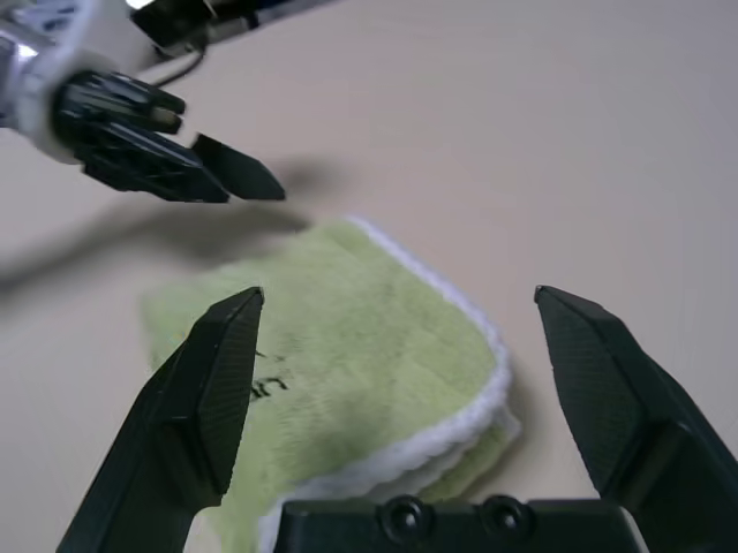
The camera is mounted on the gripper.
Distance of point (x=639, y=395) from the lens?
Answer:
Looks like 7.6 cm.
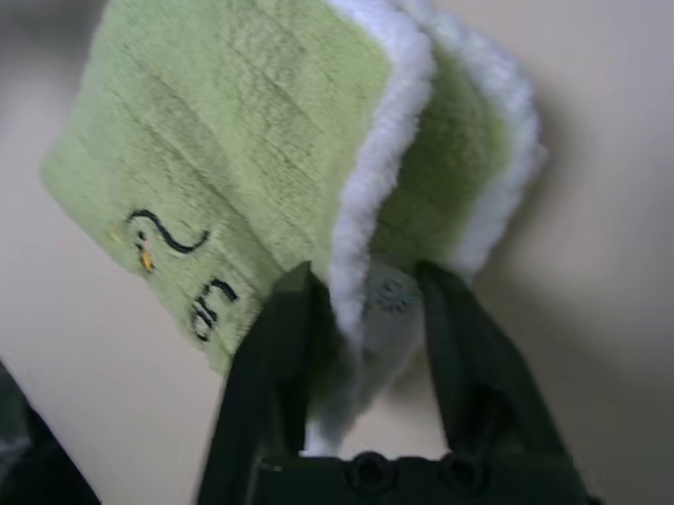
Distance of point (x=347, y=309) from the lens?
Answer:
Looks like 10.9 cm.
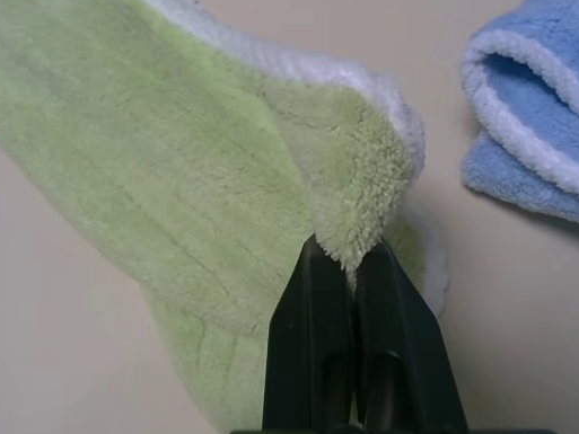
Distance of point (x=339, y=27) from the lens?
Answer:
Looks like 21.5 cm.
